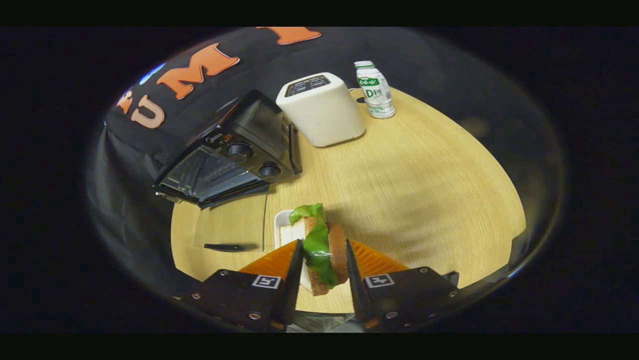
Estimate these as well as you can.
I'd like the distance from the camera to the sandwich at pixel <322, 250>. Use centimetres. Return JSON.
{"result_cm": 13.1}
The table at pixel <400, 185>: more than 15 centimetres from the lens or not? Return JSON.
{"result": true}
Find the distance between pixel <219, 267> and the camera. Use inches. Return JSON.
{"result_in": 11.5}
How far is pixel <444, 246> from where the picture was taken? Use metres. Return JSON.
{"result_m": 0.172}
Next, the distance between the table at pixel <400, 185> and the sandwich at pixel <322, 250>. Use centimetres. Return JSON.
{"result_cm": 18.5}
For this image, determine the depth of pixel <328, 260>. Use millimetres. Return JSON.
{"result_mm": 128}
